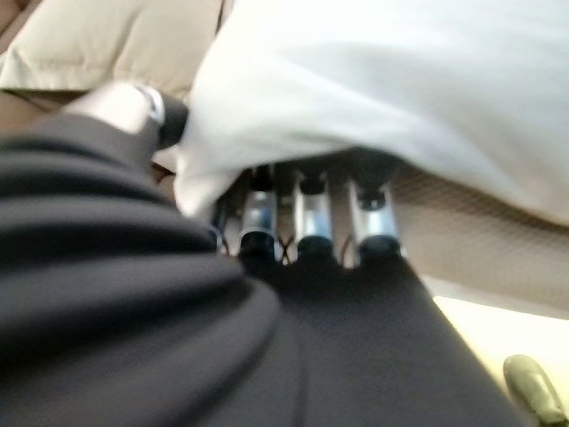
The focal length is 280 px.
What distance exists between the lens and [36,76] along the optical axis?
17.68 inches

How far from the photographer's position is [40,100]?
0.46 meters

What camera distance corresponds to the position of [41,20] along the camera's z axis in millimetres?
427

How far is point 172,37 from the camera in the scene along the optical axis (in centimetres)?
42.5

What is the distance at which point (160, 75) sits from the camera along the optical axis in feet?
1.43

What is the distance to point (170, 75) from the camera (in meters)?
0.44

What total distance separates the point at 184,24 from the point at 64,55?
194 millimetres

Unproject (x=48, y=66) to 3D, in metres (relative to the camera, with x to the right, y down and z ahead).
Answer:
(-0.336, -0.204, 0.445)

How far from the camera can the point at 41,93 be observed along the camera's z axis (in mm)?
459

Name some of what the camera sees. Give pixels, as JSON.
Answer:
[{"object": "white cloth", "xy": [399, 99]}]

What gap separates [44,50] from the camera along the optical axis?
17.24 inches

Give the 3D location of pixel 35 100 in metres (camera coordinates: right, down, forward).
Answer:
(-0.365, -0.153, 0.455)
